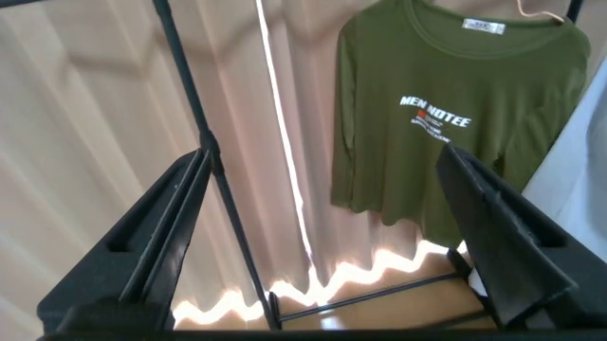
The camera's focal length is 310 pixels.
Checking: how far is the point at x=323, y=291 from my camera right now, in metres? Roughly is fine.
1.12 metres.
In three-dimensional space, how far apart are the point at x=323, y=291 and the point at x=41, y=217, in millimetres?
871 millimetres.
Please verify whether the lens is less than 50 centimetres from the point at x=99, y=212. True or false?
False.
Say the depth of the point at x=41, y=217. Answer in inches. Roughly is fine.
30 inches.
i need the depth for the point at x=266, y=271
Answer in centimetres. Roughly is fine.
103 centimetres.
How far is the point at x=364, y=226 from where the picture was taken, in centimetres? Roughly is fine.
95 centimetres.
